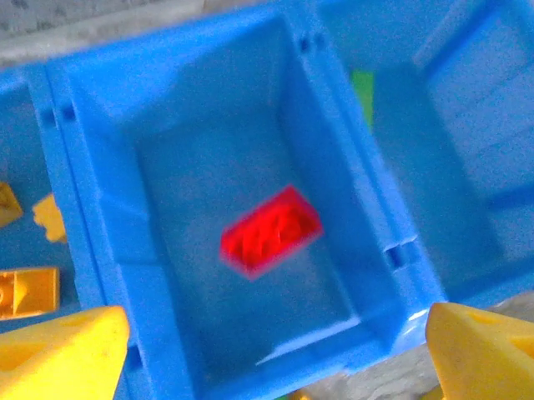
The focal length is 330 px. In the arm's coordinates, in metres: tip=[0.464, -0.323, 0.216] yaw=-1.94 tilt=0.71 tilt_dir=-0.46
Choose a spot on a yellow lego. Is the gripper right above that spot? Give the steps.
Yellow lego: pixel (28, 291)
Going straight down, the gripper lands at: (258, 299)
Offset right in the picture ≈ -0.162 m
Offset up in the picture ≈ 0.007 m
Picture right, in the arm's axes = (cos(yaw), sin(yaw)) = (cos(-1.94), sin(-1.94)) = (-0.361, -0.933)
Picture up, in the arm's axes = (-sin(yaw), cos(yaw)) = (0.933, -0.361)
Move = offset right × picture right + offset up × picture up = -0.162 × (-0.361, -0.933) + 0.007 × (0.933, -0.361) = (0.065, 0.149) m
Target = tip + move = (0.464, -0.323) + (0.065, 0.149) = (0.529, -0.174) m
Distance to move = √(0.065² + 0.149²) = 0.163 m
Lined up (within 0.02 m)? 0.163 ≥ 0.02, so no
